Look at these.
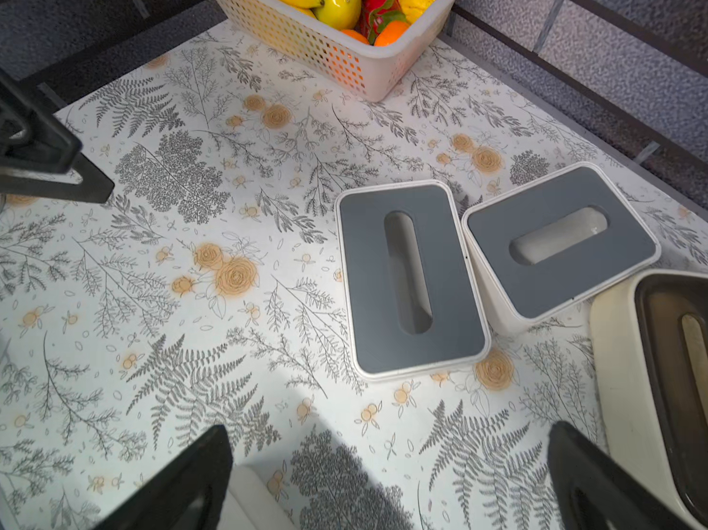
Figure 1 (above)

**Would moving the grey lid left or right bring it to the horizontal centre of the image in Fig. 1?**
left

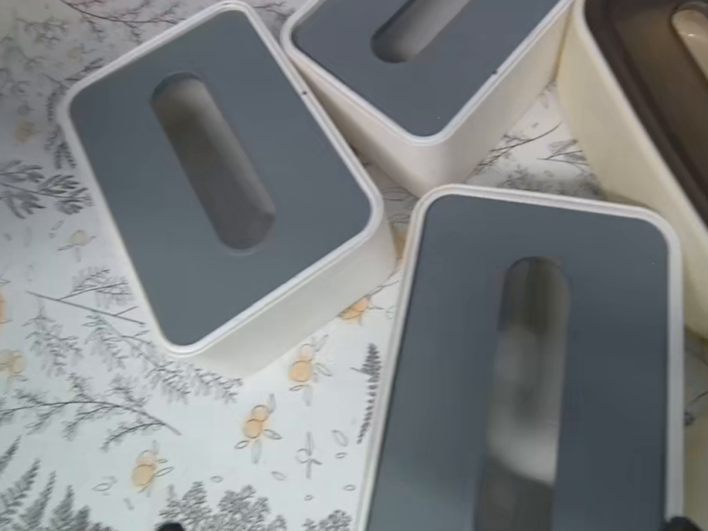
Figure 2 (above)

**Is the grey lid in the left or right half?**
left

